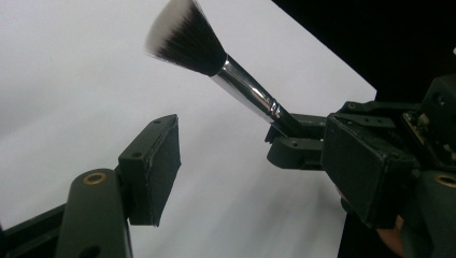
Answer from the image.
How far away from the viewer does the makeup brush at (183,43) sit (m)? About 0.095 metres from the camera.
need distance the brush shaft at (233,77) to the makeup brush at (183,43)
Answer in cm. About 2.8 centimetres, straight-line.
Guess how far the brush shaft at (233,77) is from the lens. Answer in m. 0.111 metres or so.
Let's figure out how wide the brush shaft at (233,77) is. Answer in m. 0.012 metres, roughly.
